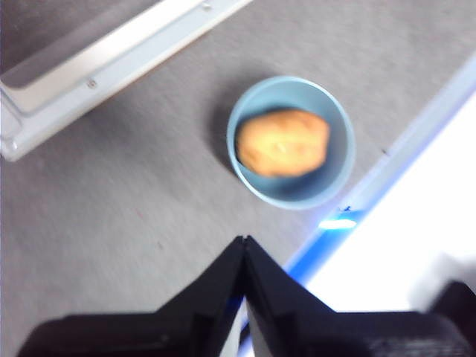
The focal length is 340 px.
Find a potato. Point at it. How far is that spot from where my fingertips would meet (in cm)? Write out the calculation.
Where the fingertips would meet: at (246, 260), depth ≈ 12.3 cm
Potato: at (282, 143), depth ≈ 29.9 cm
Forward = object depth - fingertip depth = 29.9 - 12.3 = 17.6 cm
Right of the fingertips ≈ 3.4 cm
Down from the fingertips ≈ -6.1 cm
Distance = √(forward² + right² + down²) = √(17.6² + 3.4² + (-6.1)²) = 18.9 cm
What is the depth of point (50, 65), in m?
0.311
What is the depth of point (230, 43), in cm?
35.6
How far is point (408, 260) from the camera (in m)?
0.387
